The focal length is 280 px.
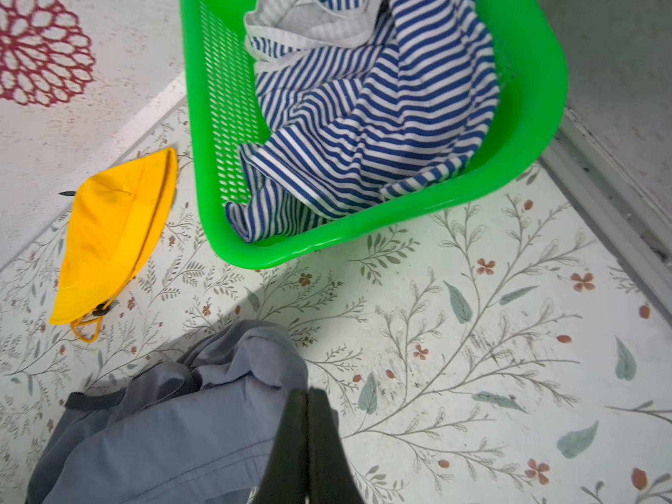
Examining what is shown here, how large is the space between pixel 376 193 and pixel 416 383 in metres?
0.161

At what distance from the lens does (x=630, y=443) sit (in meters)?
0.212

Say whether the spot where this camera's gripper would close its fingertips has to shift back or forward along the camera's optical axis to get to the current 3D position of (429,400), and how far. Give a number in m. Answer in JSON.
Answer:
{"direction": "forward", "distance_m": 0.155}

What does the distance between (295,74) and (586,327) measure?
0.338 meters

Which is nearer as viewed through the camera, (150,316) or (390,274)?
(390,274)

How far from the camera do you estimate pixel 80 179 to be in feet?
1.603

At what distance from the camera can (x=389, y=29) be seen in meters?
0.293

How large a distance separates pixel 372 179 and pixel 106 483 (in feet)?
1.176

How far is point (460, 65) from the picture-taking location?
0.721ft

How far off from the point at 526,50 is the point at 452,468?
28.0 centimetres

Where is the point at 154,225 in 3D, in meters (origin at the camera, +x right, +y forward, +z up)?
(-0.267, 0.388, 0.036)

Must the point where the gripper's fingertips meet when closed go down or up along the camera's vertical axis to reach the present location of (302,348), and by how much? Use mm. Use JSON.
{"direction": "down", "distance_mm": 45}

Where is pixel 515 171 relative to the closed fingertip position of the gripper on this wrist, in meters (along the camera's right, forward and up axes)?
(0.108, 0.072, 0.091)

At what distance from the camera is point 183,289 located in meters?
0.359

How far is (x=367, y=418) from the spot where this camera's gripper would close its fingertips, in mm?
195

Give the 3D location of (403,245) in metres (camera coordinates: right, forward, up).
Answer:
(0.063, 0.277, 0.006)

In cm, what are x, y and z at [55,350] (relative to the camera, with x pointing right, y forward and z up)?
(-47.6, 43.1, -15.6)

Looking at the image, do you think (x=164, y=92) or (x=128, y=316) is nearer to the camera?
(x=128, y=316)

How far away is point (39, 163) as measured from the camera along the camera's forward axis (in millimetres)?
430

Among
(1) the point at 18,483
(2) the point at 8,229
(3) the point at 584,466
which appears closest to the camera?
(3) the point at 584,466

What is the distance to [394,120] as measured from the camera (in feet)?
0.873

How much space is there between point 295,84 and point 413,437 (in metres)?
0.345

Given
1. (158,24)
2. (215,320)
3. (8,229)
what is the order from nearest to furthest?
(215,320), (158,24), (8,229)

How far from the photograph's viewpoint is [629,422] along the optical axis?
213mm

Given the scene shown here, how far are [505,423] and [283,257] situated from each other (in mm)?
207

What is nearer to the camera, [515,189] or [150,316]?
[515,189]

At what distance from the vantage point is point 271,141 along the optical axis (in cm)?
25.2
